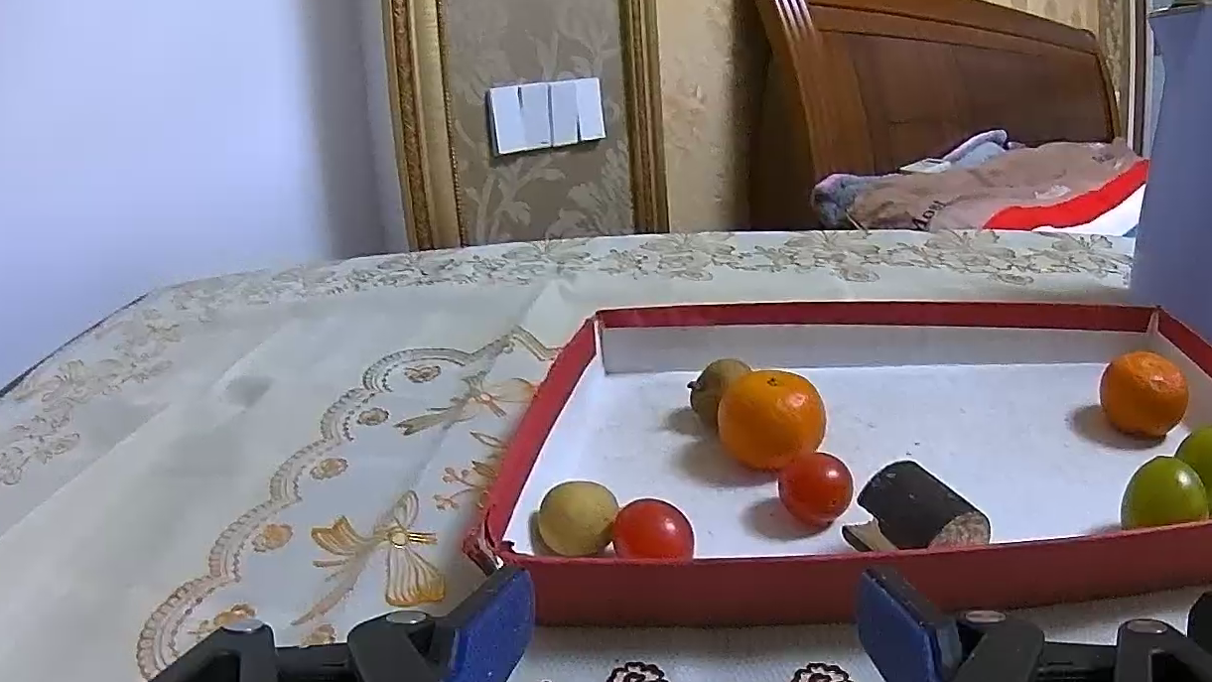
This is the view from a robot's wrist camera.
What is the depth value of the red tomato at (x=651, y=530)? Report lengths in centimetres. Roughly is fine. About 24 cm from the camera.
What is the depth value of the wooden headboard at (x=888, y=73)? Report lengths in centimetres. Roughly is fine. About 137 cm from the camera.
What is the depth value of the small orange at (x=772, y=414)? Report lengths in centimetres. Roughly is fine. About 29 cm from the camera.
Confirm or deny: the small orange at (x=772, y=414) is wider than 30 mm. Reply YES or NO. YES
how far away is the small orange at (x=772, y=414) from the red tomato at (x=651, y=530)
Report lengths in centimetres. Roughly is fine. My estimate is 8 cm.
